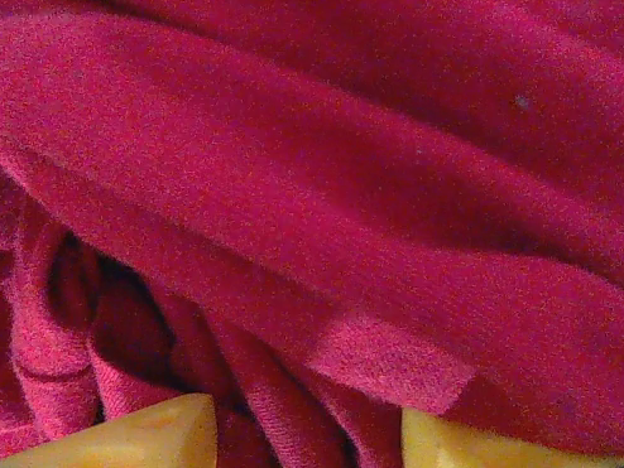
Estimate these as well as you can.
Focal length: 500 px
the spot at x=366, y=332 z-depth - 7.3 cm
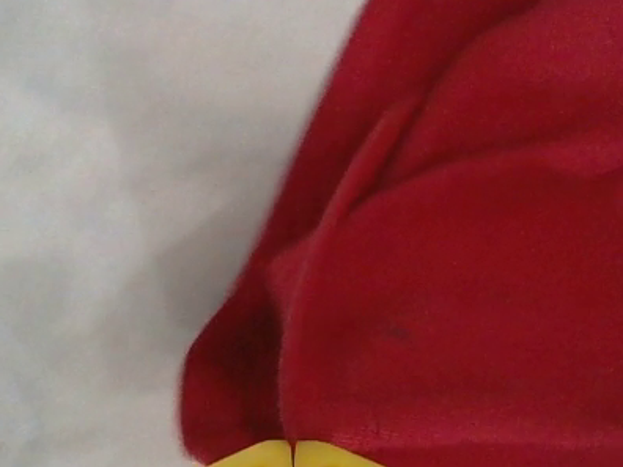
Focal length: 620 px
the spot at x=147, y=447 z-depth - 20.9 cm
